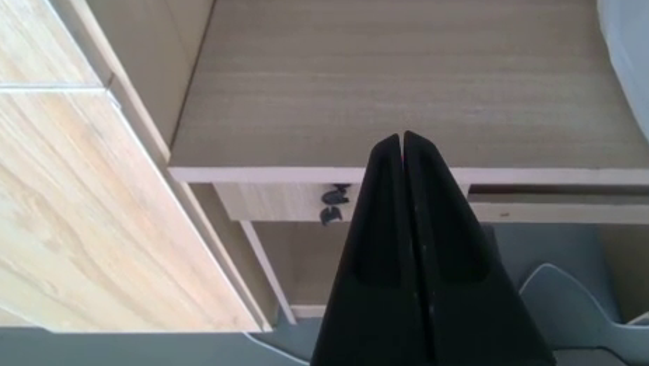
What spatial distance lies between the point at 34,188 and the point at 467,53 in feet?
1.779

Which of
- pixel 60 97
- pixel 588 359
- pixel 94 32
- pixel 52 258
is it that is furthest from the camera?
pixel 588 359

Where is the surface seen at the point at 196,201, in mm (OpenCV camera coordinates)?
(-161, 23, 598)

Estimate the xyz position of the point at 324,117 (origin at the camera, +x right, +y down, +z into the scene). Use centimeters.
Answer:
(-0.1, -7.4, 52.3)

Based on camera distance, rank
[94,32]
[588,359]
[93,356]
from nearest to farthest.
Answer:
[94,32] < [588,359] < [93,356]

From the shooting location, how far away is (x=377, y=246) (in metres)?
0.081

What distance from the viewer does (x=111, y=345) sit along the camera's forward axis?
45.72 inches

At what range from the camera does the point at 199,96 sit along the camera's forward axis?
1.807 ft

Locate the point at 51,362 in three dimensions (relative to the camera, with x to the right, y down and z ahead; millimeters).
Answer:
(-646, 424, 1152)

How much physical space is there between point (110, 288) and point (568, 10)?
86.9 cm

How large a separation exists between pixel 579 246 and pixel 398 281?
4.293 ft

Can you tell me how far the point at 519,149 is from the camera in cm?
48.4

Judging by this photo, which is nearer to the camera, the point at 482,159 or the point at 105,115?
the point at 105,115

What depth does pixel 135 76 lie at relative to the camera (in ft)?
1.425

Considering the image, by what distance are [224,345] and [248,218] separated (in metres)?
0.633

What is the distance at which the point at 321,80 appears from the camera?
1.814 ft

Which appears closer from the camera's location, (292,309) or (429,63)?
(429,63)

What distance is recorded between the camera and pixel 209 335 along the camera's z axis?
3.785 ft

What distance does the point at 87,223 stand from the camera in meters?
0.638

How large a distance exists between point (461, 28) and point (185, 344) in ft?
3.139

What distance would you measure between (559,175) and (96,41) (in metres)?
0.453

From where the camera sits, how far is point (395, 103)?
52.8 cm

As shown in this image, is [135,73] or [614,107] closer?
[135,73]
